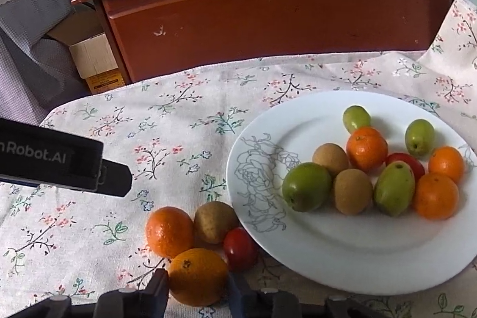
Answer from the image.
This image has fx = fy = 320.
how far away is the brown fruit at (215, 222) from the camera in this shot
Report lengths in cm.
19.4
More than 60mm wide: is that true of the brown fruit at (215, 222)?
No
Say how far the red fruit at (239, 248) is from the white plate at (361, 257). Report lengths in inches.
2.9
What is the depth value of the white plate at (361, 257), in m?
0.164
